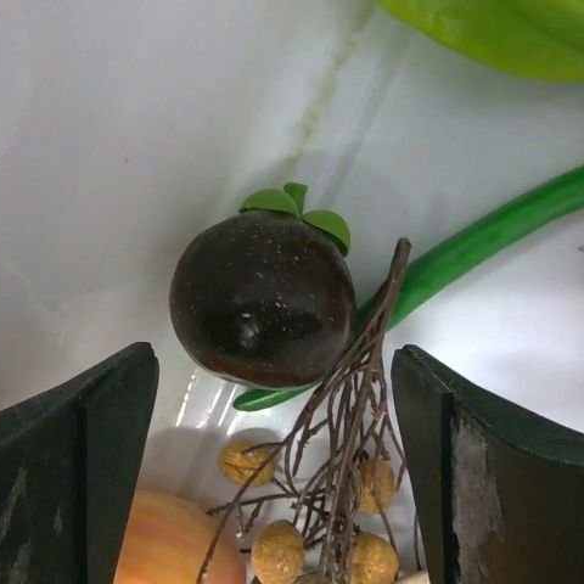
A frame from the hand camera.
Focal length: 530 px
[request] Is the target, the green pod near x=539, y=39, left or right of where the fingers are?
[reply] From what I can see, right.
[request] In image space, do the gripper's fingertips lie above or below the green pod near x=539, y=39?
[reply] In the picture, the gripper's fingertips are below the green pod near x=539, y=39.
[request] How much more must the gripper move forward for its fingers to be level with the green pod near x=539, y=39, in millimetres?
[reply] 75 mm along the approach axis.
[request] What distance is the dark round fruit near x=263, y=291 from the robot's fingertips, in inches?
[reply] Around 0.8 in to the dark round fruit near x=263, y=291.
